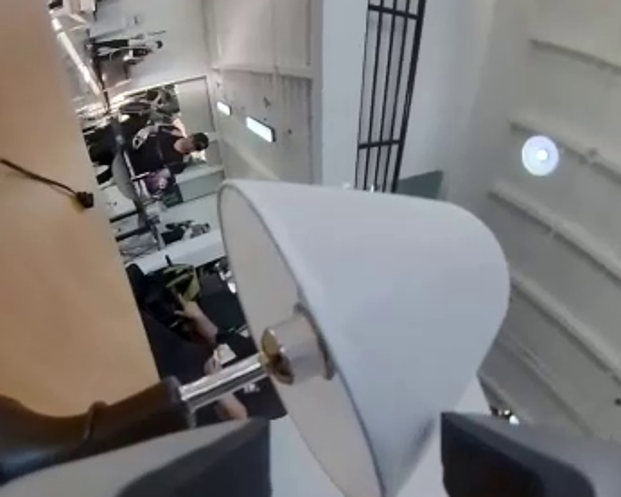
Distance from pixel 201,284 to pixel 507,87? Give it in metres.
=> 5.14m.
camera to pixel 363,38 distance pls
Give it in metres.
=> 2.27m.
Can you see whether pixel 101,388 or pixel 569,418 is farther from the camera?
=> Pixel 569,418.
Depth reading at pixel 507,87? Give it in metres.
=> 3.49m.
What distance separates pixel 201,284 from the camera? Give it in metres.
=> 1.83m.
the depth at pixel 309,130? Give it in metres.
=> 2.99m.
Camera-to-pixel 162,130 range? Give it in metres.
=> 2.41m.
